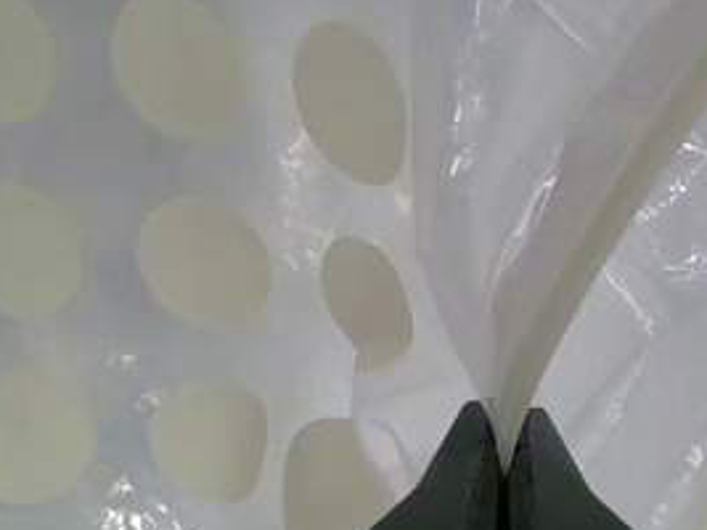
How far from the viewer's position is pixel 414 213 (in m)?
0.31

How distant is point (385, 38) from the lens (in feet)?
0.97

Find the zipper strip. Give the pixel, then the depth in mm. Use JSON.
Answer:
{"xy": [671, 117], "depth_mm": 317}

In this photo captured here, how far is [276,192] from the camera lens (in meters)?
0.30

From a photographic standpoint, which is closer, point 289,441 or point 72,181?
point 72,181

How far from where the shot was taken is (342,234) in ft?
0.99

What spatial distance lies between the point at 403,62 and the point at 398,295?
6.8 centimetres

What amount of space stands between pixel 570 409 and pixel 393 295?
7.1 centimetres

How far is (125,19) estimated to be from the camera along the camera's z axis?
28.3cm

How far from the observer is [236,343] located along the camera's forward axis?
11.95 inches

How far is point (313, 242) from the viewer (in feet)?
0.99

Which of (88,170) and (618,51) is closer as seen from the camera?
(88,170)

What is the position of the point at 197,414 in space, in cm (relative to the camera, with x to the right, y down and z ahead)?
(-4.4, 4.3, 30.6)

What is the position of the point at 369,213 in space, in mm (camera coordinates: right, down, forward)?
(5, -15, 304)

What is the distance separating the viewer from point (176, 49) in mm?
286

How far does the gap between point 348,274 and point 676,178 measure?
0.11 meters

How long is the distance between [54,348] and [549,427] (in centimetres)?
19.5
